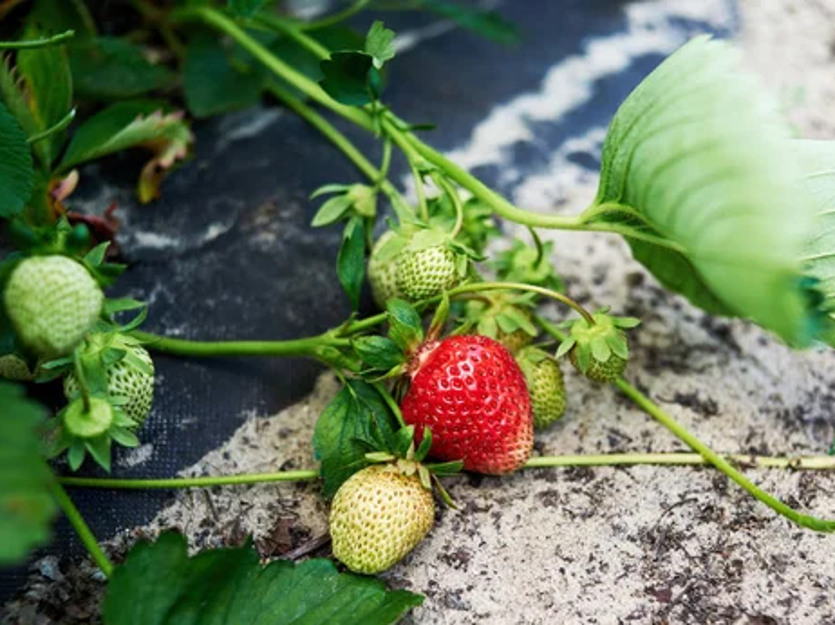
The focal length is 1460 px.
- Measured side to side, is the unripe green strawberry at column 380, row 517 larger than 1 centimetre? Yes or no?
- Yes.
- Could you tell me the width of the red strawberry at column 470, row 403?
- Just about 2.8 centimetres.
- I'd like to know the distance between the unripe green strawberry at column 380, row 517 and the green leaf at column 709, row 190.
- Just about 9.8 centimetres.
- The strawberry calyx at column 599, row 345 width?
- Somewhere near 1.8 centimetres.
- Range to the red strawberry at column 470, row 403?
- Maybe 32.6 centimetres.
